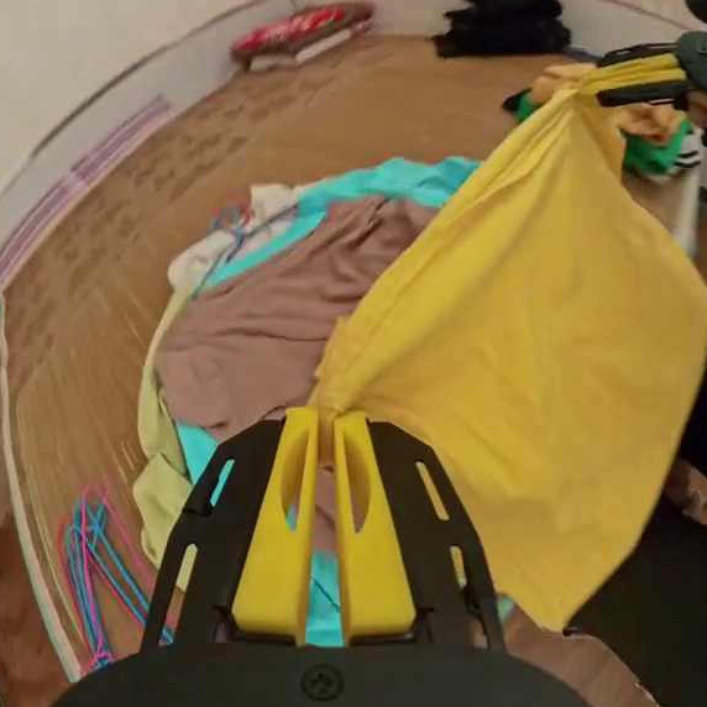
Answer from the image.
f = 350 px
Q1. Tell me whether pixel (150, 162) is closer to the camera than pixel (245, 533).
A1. No

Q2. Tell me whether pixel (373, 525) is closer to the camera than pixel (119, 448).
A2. Yes

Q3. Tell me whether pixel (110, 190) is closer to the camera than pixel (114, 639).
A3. No

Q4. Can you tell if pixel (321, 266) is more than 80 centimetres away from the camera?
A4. No

